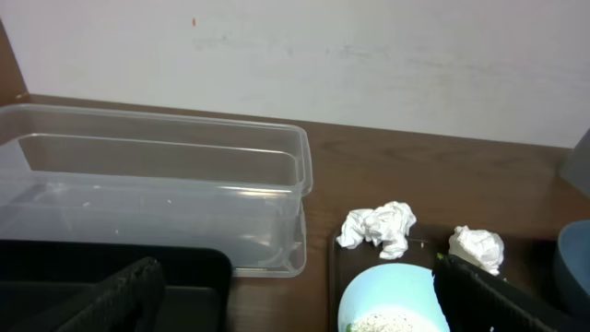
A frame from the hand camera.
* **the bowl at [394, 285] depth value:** 25.1 centimetres
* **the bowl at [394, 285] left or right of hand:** right
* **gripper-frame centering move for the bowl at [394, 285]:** right 8.2 centimetres / down 12.8 centimetres
